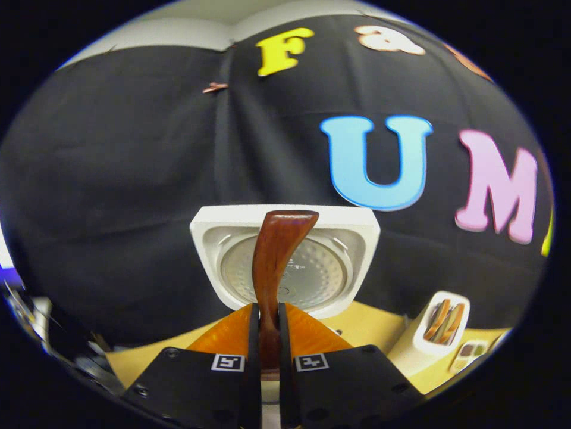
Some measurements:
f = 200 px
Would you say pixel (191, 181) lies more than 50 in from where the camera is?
no
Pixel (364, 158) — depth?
20.3 in
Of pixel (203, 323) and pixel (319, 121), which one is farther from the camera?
pixel (203, 323)
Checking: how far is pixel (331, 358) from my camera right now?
2.3 in
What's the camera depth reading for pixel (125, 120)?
20.6 in
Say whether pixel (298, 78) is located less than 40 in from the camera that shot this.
yes
